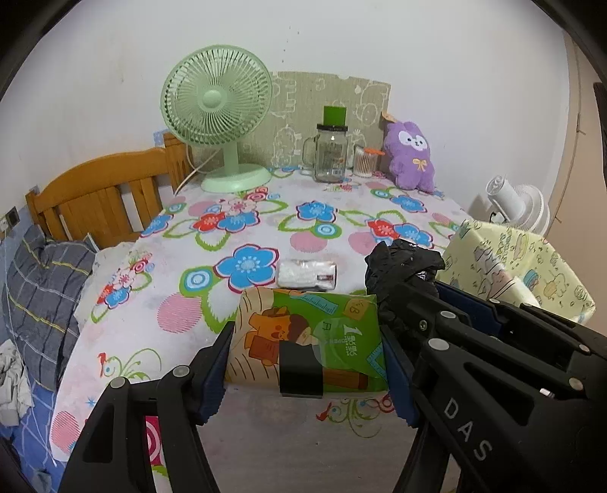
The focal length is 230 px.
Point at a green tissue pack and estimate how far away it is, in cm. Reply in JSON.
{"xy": [307, 334], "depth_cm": 10.1}
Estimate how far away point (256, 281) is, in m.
0.270
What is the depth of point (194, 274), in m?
0.273
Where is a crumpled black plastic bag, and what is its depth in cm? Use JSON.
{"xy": [402, 265], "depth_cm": 13.5}
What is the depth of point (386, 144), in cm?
54.7
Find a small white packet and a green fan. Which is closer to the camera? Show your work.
Small white packet: at (307, 273), depth ≈ 19.8 cm
Green fan: at (217, 118), depth ≈ 33.9 cm
Compare the depths: 19.8 < 33.9
Answer: small white packet
